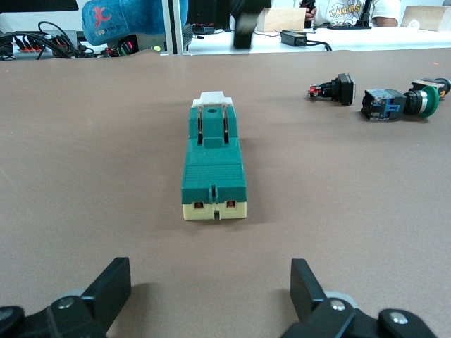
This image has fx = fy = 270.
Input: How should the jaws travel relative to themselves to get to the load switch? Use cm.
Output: 0.1 to the right, 6.1 up, 3.4 forward
